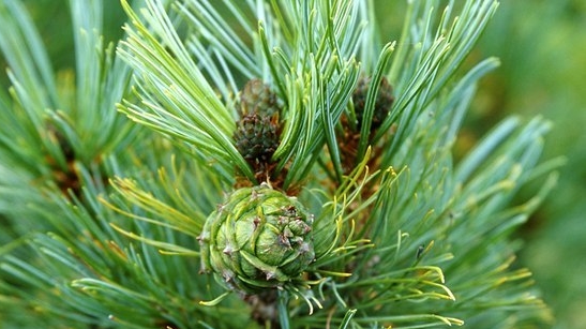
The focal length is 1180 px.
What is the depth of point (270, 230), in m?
0.381
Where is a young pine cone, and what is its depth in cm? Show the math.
Location: (257, 240)
Edge pixels: (200, 257), (312, 222)
Apparent size = √((312 − 200)² + (257 − 222)²) = 117 px
Actual size ≈ 3.8 cm
Distance from the camera = focal length × actual size ÷ apparent size = 1180 × 3.8 ÷ 117 = 38.3 cm
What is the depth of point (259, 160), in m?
0.404
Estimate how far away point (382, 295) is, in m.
0.426
